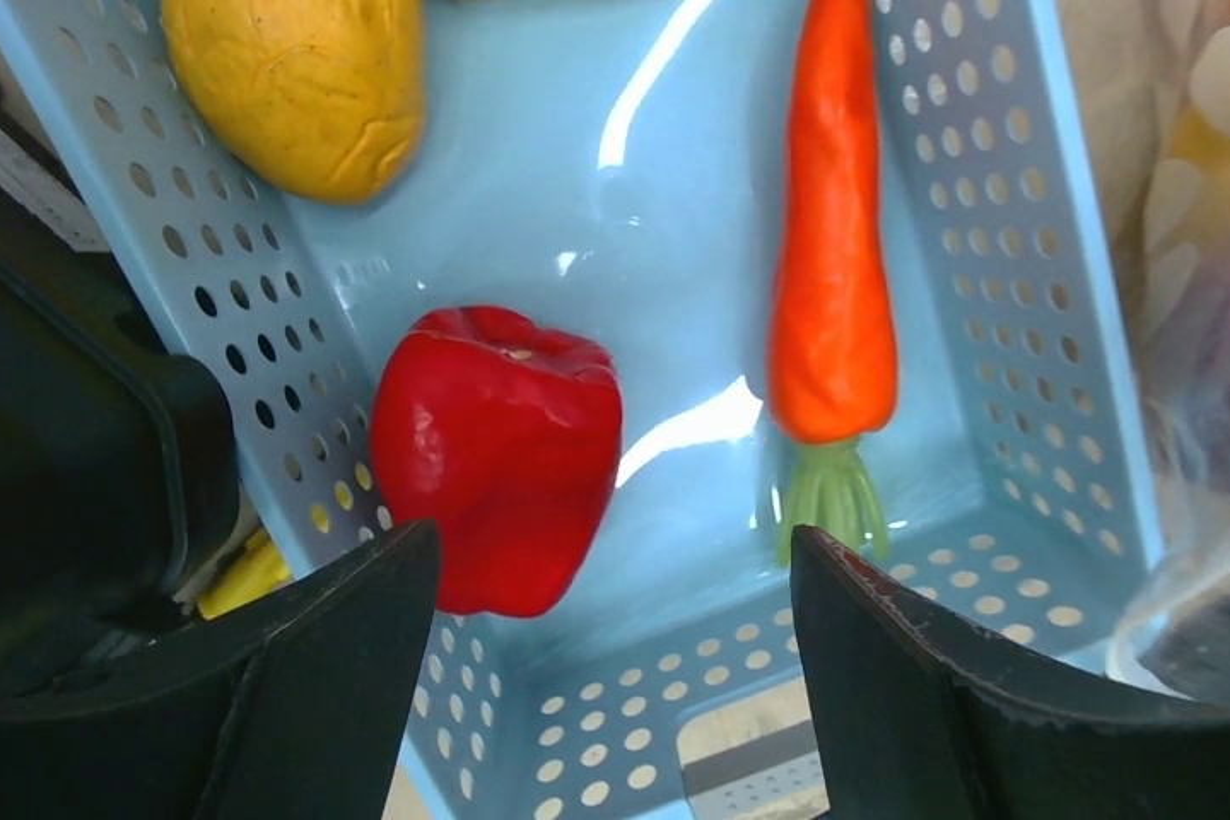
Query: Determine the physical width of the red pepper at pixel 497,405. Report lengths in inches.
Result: 2.5 inches
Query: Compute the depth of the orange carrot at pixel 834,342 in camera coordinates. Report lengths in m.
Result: 0.217 metres
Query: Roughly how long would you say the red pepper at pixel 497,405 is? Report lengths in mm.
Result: 92 millimetres
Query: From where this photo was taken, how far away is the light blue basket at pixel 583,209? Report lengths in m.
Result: 0.239 metres
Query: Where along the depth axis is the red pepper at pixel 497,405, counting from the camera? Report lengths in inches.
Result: 7.5 inches
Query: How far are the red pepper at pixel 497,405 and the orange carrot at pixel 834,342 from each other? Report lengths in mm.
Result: 99 millimetres
